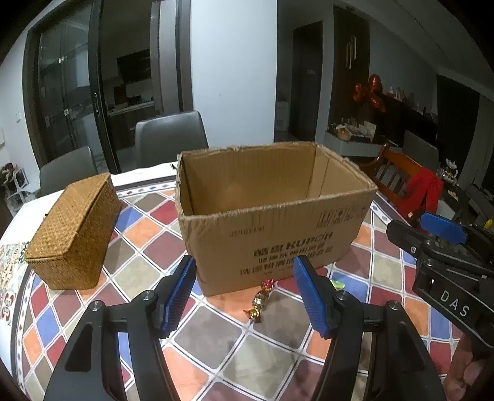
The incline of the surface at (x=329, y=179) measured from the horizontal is 90°.
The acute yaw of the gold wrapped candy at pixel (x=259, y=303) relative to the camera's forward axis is 24°.
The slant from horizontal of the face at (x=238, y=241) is 89°.
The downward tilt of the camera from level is 37°.
